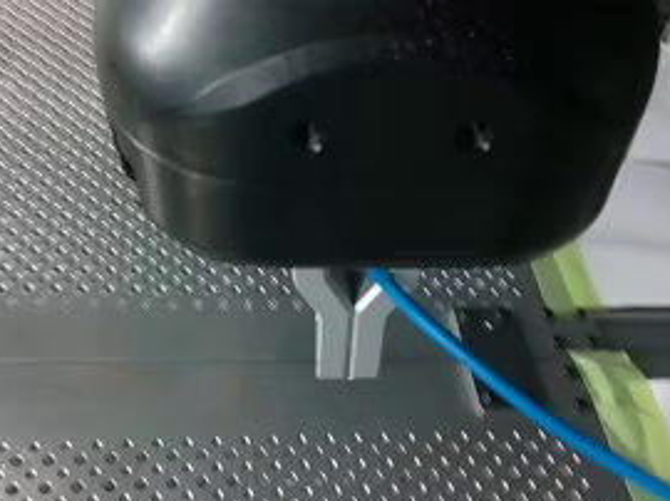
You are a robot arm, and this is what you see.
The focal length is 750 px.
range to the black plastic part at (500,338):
60.7 cm.
